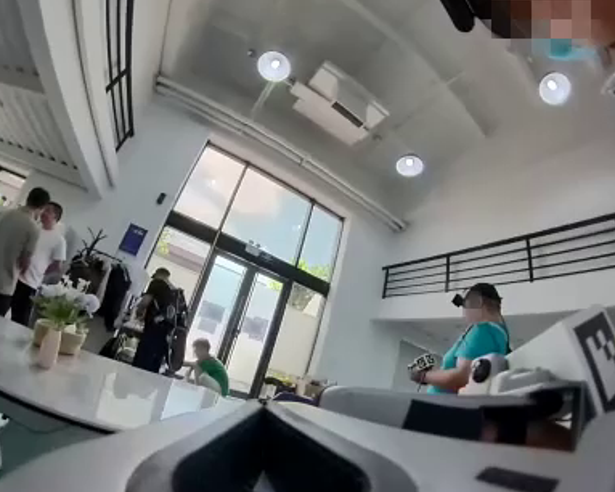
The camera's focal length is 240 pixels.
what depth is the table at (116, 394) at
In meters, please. around 0.512 m
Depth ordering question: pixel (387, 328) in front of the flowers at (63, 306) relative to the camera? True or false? false
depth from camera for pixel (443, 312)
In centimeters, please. around 430.6 cm
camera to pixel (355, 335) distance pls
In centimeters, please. around 504.2 cm
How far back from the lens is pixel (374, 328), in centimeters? around 539.9 cm
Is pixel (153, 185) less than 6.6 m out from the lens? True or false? true
